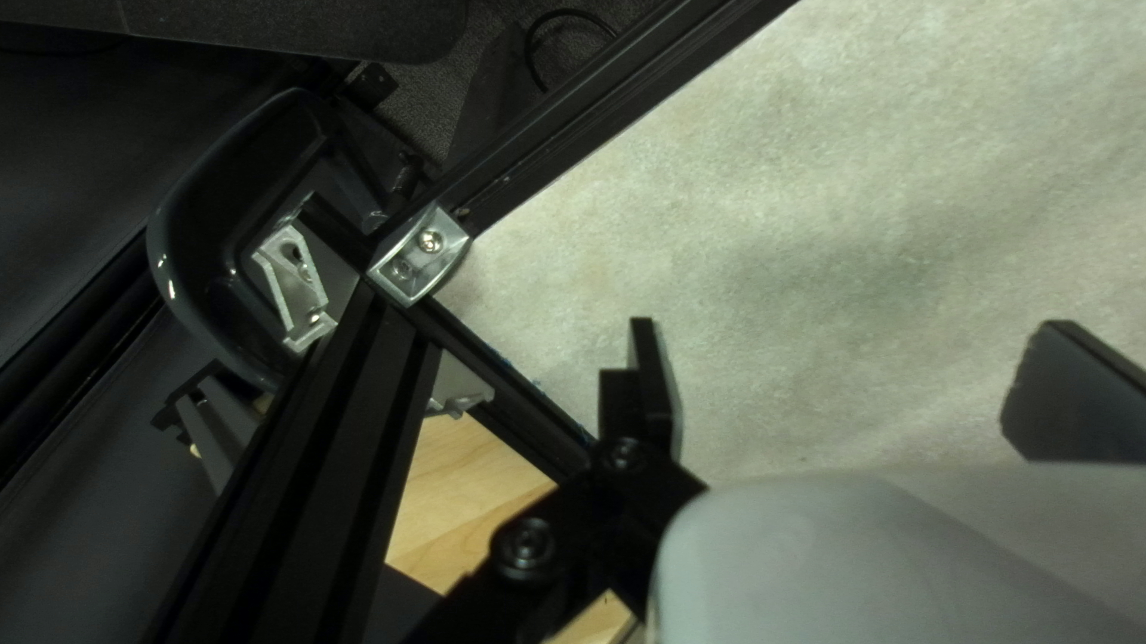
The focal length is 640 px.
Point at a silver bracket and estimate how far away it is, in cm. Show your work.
Pixel: (419, 251)
Edge pixels: (382, 288), (454, 221)
Apparent span = sqrt((454 - 382)**2 + (288 - 221)**2) = 98 px
Actual span ~ 3.5 cm
Distance = focal length * actual span / apparent span = 640 * 3.5 / 98 = 22.9 cm
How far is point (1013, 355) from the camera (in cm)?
26.8
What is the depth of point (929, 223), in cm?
22.9
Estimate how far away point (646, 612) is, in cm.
10.5
